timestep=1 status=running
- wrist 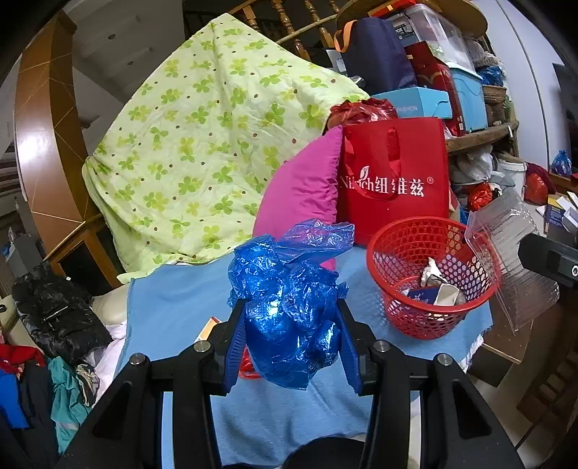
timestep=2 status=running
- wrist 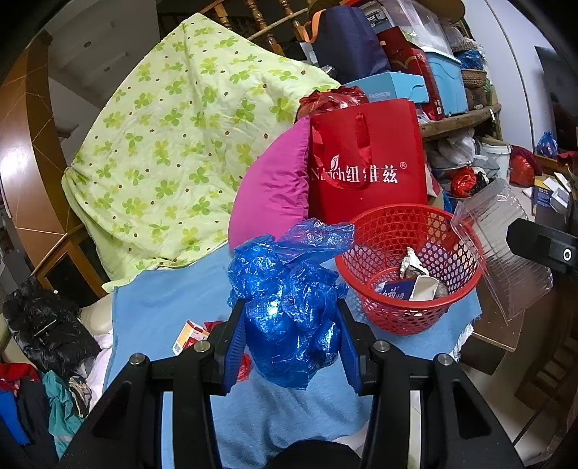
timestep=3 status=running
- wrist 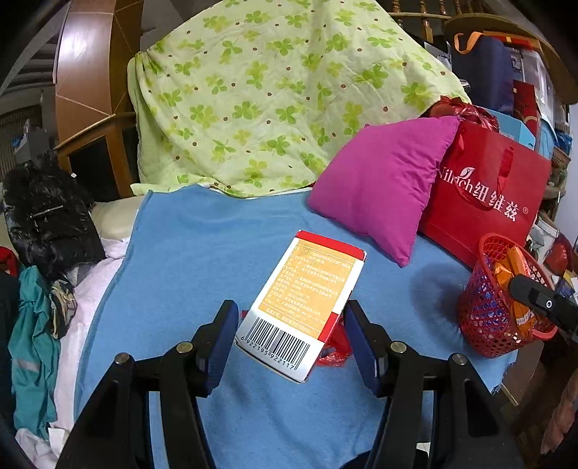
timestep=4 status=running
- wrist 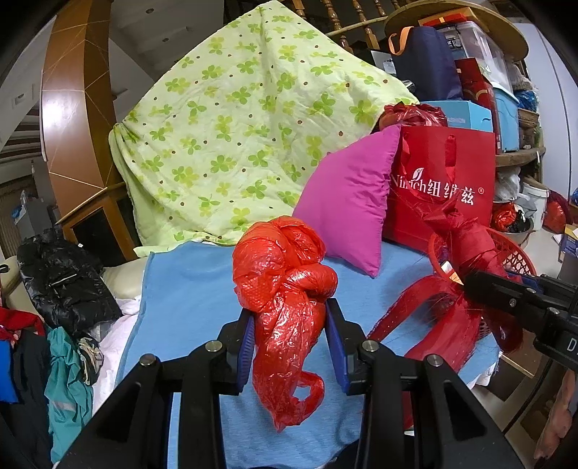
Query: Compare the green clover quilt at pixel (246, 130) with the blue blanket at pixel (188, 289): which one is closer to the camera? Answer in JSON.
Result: {"estimate": "blue blanket"}
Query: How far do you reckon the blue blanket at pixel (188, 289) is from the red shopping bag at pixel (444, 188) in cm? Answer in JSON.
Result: {"estimate_cm": 77.5}
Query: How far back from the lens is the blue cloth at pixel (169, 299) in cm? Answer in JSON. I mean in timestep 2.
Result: {"estimate_cm": 66.9}
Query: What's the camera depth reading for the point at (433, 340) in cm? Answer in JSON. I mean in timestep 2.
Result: {"estimate_cm": 29.1}
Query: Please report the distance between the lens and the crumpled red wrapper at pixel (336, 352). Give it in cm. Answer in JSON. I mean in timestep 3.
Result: {"estimate_cm": 27.3}
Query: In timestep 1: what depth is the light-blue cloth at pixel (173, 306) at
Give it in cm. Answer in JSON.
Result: {"estimate_cm": 66.8}
